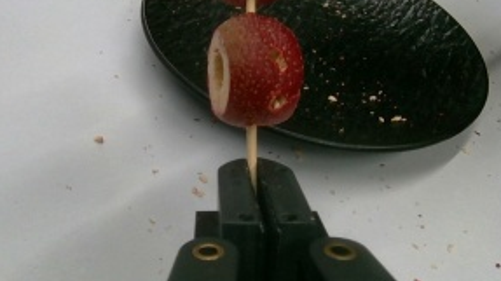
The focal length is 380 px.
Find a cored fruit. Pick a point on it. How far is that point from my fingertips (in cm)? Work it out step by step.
Where the fingertips would meet: pixel (245, 194), depth ≈ 11.4 cm
Cored fruit: pixel (255, 56), depth ≈ 8.1 cm
Forward = object depth − fingertip depth = 8.1 − 11.4 = -3.3 cm
Right of the fingertips ≈ -0.1 cm
Down from the fingertips ≈ -3.2 cm
Total distance = √(forward² + right² + down²) = √((-3.3)² + (-0.1)² + (-3.2)²) = 4.6 cm
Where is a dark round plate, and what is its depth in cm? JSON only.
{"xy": [397, 86], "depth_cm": 22.1}
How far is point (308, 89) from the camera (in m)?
0.210
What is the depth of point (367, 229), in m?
0.170
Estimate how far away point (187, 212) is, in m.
0.164
